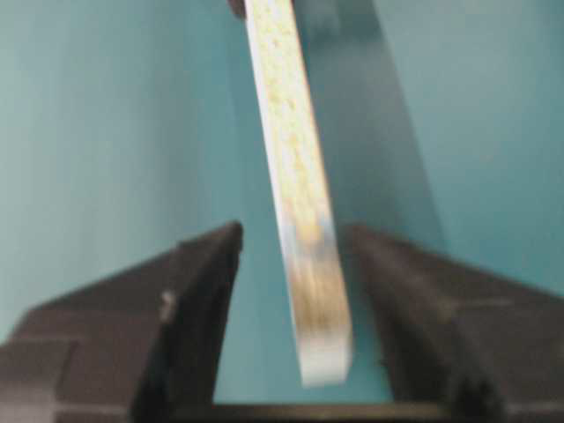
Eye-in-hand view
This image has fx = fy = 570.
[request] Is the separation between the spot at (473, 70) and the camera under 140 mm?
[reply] No
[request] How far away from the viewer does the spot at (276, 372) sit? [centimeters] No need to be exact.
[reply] 20 cm
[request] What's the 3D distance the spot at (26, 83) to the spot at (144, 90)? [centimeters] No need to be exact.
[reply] 6 cm
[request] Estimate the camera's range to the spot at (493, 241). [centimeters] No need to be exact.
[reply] 20 cm
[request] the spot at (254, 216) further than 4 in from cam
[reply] Yes
